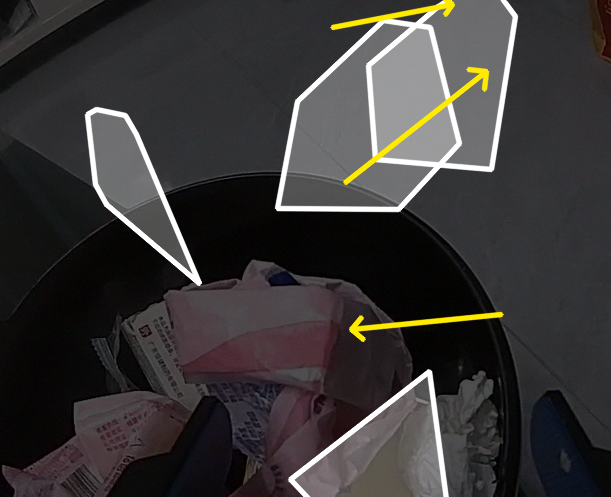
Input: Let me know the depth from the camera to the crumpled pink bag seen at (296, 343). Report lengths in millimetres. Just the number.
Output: 129
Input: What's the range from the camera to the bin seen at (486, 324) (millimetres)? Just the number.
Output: 165
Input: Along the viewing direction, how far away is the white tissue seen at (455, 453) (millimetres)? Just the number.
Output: 145
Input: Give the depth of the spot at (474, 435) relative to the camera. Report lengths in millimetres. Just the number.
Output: 151
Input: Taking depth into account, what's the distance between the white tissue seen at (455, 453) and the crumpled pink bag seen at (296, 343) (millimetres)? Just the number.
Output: 57
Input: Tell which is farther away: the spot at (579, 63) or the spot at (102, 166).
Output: spot at (102, 166)
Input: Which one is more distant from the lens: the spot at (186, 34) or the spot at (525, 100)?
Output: spot at (186, 34)
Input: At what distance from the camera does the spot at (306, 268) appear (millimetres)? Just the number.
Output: 255
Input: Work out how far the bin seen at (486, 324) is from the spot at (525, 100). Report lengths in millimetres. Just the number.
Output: 829
